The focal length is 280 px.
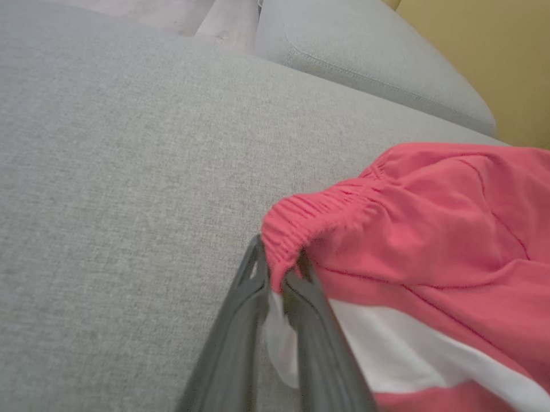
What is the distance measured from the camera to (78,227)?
0.418ft

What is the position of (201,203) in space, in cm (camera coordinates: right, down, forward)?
(-4.0, -0.1, 15.5)

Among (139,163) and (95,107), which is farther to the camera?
(95,107)

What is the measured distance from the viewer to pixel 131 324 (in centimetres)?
11.0

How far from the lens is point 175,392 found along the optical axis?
99 mm

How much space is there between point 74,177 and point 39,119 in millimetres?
55

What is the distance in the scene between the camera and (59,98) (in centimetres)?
18.0

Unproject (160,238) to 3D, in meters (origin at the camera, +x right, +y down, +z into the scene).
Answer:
(-0.056, 0.016, 0.135)

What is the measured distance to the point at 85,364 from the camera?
0.098 meters

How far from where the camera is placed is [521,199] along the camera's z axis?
6.09 inches

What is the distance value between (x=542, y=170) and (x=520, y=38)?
0.795 metres

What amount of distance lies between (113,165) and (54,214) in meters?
0.040

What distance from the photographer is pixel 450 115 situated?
1.947 ft

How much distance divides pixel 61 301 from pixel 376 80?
0.601m

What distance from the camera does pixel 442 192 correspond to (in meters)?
0.130

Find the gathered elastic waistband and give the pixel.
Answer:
[321,208]

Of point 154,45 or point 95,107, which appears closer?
point 95,107

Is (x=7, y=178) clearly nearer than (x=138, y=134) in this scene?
Yes
